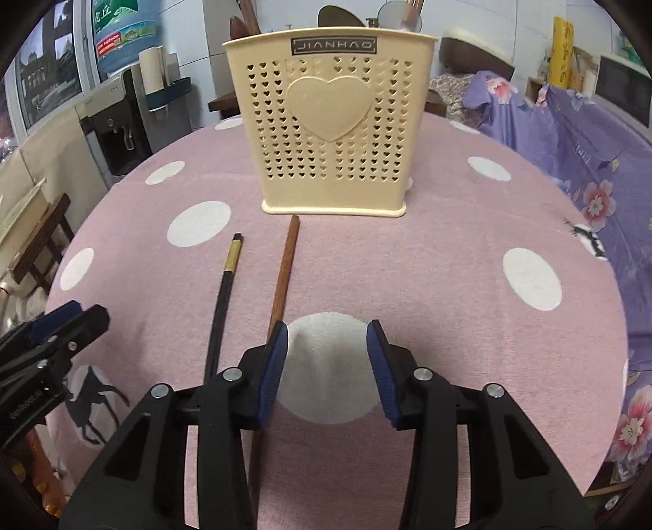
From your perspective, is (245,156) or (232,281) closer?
(232,281)

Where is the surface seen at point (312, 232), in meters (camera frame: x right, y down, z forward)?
(-0.012, -0.026, 0.208)

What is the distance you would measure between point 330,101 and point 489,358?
0.198 m

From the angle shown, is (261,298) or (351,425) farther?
(261,298)

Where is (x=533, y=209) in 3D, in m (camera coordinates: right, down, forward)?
(0.259, -0.067, 0.230)

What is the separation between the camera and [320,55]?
117 millimetres

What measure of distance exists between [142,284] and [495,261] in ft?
1.005

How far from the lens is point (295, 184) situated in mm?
204

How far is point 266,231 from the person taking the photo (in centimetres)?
21.1

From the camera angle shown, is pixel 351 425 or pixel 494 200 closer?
pixel 351 425

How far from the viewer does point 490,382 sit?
117mm

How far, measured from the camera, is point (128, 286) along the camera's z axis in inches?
6.88

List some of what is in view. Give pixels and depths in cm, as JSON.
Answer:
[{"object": "cream holder", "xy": [334, 122], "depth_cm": 15.6}, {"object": "pink spotted worktop", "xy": [448, 253], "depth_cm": 18.8}]

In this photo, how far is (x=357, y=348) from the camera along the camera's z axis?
14.1 centimetres

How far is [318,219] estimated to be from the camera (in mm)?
219

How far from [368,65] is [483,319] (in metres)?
0.185

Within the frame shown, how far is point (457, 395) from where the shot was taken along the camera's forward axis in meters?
0.063

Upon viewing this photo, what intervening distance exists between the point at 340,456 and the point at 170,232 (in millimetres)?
244
